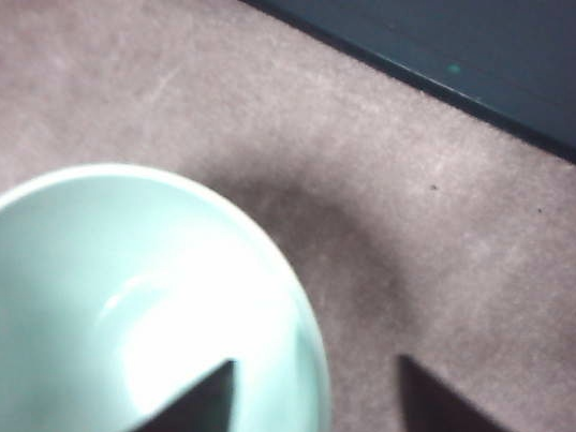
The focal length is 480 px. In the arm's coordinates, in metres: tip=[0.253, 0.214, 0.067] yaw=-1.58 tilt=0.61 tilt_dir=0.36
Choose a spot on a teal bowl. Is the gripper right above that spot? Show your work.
Teal bowl: pixel (118, 279)
Spot straight below the gripper: (318, 371)
Gap right in the image ≈ -0.073 m
Gap up in the image ≈ 0.027 m
Image right, in the arm's axes = (cos(yaw), sin(yaw)) = (cos(-1.58), sin(-1.58)) = (-0.009, -1.000)
Image up, in the arm's axes = (-sin(yaw), cos(yaw)) = (1.000, -0.009)
Move = gap right · image right + gap up · image up = -0.073 · (-0.009, -1.000) + 0.027 · (1.000, -0.009) = (0.028, 0.073) m
Target = tip + move = (0.253, 0.214) + (0.028, 0.073) = (0.281, 0.287) m
Length of the move = √(0.028² + 0.073²) = 0.078 m
Lined up (within 0.02 m)? 0.078 ≥ 0.02, so no
